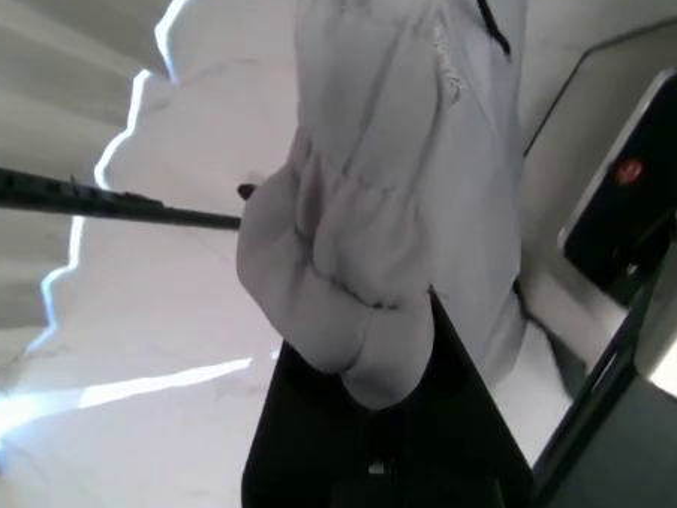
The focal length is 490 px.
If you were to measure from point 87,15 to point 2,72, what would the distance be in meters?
0.22

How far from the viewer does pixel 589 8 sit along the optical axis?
0.91m

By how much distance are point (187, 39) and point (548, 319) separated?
109.6cm

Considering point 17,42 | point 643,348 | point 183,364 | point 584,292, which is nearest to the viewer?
point 643,348

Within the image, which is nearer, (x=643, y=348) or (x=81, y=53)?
(x=643, y=348)

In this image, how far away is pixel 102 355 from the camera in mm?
1325

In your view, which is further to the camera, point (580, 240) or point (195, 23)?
point (195, 23)

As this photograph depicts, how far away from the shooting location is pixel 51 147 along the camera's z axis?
3.918 feet

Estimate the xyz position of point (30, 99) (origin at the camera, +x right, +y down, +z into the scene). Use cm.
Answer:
(-70.7, -35.5, 107.0)

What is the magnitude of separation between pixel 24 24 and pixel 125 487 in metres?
1.16

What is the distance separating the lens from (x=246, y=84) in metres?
1.18

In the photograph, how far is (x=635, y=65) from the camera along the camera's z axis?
0.65 metres

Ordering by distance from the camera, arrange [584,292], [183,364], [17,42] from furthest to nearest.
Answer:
[183,364] > [17,42] > [584,292]

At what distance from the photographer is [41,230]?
4.123 ft

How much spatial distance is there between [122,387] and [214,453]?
1.095 feet

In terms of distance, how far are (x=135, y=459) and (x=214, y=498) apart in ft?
0.86

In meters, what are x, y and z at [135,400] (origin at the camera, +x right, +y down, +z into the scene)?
(-0.546, 0.395, 1.274)

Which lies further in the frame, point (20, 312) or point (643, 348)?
point (20, 312)

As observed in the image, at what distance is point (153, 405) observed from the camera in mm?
1250

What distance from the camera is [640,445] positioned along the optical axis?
0.740 feet

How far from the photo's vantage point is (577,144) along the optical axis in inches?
26.45

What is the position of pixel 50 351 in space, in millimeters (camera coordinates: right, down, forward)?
(-866, 293, 1406)

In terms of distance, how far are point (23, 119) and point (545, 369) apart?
123.1cm
